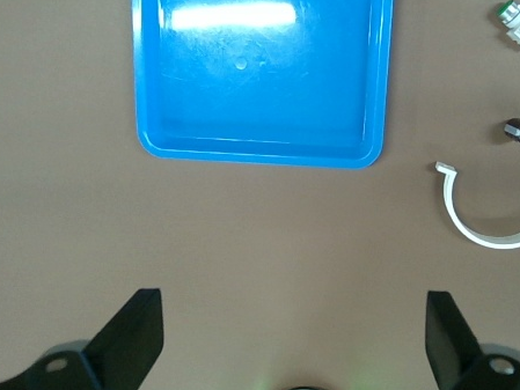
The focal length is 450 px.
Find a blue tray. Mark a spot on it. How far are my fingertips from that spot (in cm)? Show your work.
Where the fingertips would meet: at (293, 316), depth ≈ 16.4 cm
Blue tray: at (263, 52), depth ≈ 60.3 cm
Ahead = object depth − fingertip depth = 60.3 − 16.4 = 43.9 cm
Right of the fingertips ≈ -6.8 cm
Down from the fingertips ≈ -18.9 cm
Straight-line distance = √(ahead² + right² + down²) = √(43.9² + (-6.8)² + (-18.9)²) = 48.3 cm
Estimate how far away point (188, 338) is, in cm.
70.5
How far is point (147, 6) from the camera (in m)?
0.579
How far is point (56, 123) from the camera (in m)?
0.641
